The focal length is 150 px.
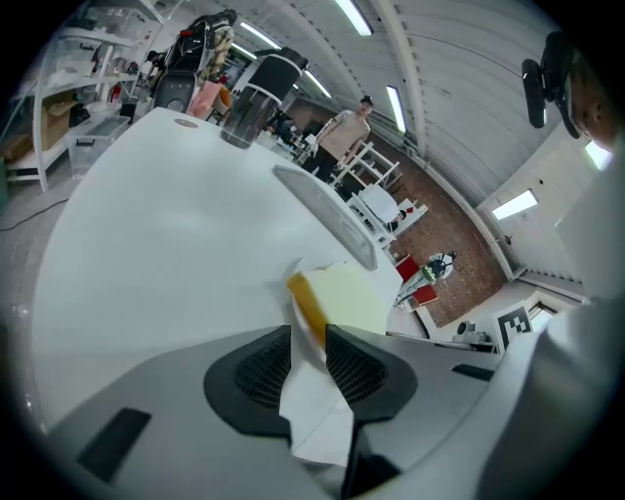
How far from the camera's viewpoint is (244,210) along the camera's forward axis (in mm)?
174

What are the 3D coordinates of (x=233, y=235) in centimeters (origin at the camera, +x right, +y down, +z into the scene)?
(-7.8, -1.7, 13.9)

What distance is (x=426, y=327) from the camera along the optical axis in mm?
2909

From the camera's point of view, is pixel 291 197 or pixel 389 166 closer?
pixel 291 197

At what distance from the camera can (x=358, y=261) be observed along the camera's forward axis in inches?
12.59

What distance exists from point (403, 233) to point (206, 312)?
13.802 ft

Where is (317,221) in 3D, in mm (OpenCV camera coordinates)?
(14, -66, 309)

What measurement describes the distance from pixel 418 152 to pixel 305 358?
4.651 m

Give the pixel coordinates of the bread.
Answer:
[348, 298]

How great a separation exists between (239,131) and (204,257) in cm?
32.6

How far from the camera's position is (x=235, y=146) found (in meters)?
0.283

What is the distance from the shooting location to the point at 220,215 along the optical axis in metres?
0.141

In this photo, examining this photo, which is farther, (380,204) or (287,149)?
(287,149)

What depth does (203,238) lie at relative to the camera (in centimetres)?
11.3

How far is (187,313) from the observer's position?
0.073 metres

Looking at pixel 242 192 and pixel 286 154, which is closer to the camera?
pixel 242 192

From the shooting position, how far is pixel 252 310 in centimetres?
10.6

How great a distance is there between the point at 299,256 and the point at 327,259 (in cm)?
6.2
